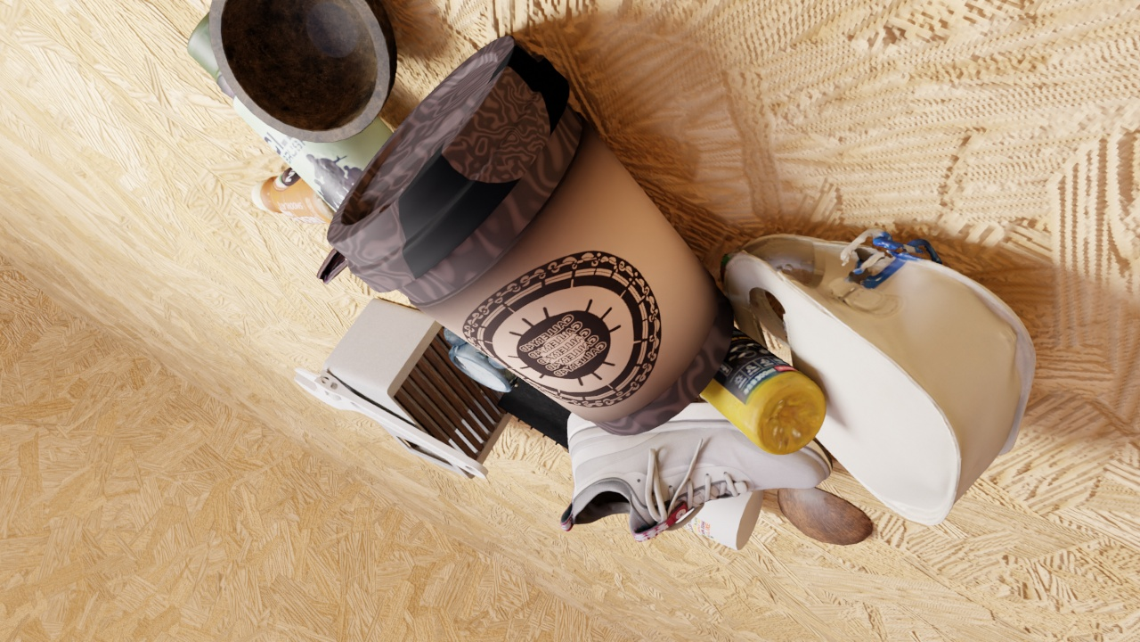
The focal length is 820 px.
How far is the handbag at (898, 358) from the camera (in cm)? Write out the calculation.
Opposite edges: (751, 241), (981, 474)
True span across the line of sight ≈ 21.0 cm
Apparent span = sqrt((981 - 751)^2 + (474 - 241)^2) = 327 px
Distance from the camera = focal length * true span / apparent span = 820 * 21.0 / 327 = 52.7 cm
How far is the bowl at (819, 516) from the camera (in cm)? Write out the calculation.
Opposite edges: (778, 490), (872, 533)
True span across the line of sight ≈ 10.9 cm
Apparent span = sqrt((872 - 778)^2 + (533 - 490)^2) = 103 px
Distance from the camera = focal length * true span / apparent span = 820 * 10.9 / 103 = 86.8 cm
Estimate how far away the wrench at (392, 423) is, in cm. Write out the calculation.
Opposite edges: (295, 369), (482, 477)
True span across the line of sight ≈ 26.6 cm
Apparent span = sqrt((482 - 295)^2 + (477 - 369)^2) = 216 px
Distance from the camera = focal length * true span / apparent span = 820 * 26.6 / 216 = 101.0 cm
